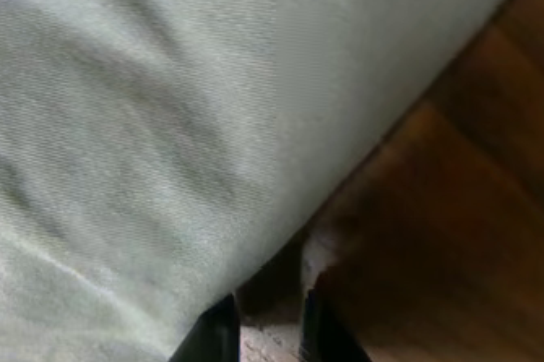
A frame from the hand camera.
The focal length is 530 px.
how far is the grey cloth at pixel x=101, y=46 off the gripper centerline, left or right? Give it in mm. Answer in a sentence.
Centering the tool tip on the grey cloth calls for a sideways translation of 29 millimeters left.

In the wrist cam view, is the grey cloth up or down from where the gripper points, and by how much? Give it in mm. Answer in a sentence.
The end-effector-frame vertical offset from the gripper line to the grey cloth comes out to 49 millimeters up.

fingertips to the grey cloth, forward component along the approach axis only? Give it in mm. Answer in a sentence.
Ignoring sideways offset, the grey cloth is ahead of the fingertips along the tool axis by 16 millimeters.

